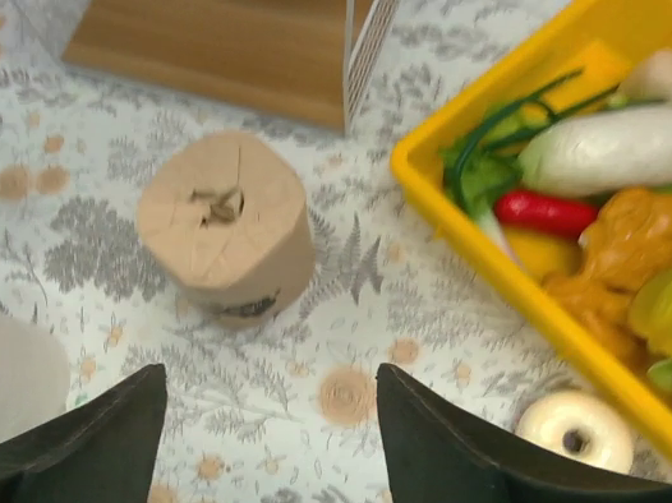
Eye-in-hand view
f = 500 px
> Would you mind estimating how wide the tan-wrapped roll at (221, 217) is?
The tan-wrapped roll at (221, 217) has a width of 9.9 cm.
